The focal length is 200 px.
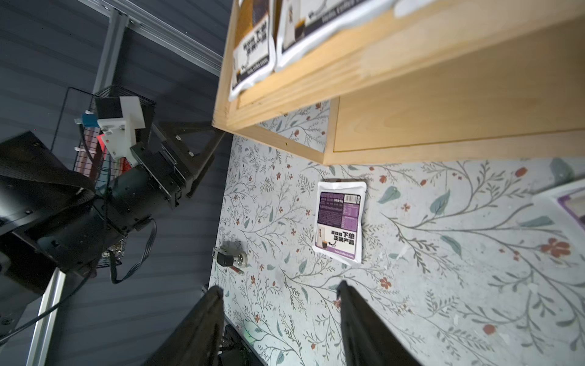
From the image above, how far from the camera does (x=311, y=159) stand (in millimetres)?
358

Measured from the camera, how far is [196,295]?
0.703 m

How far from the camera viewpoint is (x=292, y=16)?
16.2 cm

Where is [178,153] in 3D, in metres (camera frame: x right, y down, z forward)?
(-0.115, -0.027, 0.224)

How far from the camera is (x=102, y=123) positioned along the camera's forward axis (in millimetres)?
249

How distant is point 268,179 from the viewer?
21.06 inches

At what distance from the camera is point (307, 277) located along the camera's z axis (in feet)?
1.278

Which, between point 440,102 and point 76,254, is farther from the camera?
point 440,102

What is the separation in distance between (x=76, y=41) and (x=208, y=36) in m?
0.325

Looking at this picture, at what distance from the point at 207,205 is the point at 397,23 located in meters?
0.713

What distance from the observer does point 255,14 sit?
0.673 feet

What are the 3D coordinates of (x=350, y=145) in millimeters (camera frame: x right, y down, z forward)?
(112, -53, 339)

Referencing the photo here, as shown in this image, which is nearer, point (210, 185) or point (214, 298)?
point (214, 298)

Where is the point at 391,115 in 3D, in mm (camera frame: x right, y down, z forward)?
(156, -87, 298)

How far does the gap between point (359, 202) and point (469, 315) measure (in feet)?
0.553

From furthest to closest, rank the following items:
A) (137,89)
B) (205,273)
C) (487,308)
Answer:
(205,273)
(137,89)
(487,308)

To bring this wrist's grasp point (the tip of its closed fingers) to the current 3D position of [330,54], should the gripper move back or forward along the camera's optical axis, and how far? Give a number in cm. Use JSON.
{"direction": "forward", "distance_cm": 4.9}

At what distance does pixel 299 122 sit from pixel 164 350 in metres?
0.461

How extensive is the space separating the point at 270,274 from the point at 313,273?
4.96 inches

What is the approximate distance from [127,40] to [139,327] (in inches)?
30.48

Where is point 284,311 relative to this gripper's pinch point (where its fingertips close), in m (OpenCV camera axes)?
(0.001, 0.200, 0.322)

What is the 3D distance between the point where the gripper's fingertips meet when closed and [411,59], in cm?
12.1

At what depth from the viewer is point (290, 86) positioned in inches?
6.68

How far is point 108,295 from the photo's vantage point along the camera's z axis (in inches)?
22.04

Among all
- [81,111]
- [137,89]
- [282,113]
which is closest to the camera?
[282,113]

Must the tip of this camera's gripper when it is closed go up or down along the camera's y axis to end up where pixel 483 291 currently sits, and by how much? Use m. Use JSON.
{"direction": "down", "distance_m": 0.059}
